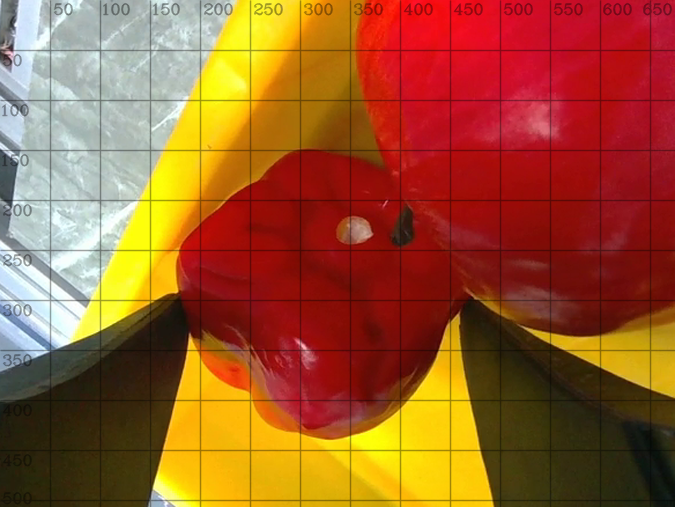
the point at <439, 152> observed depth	64 mm
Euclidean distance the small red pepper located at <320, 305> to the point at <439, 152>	49 mm
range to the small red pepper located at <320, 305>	104 mm
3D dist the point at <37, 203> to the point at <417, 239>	210 mm
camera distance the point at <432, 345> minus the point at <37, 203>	-131 mm
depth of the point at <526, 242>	63 mm
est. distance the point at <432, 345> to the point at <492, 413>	24 mm
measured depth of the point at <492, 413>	118 mm
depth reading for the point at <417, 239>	112 mm
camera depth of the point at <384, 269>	109 mm
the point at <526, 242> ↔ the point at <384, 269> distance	49 mm
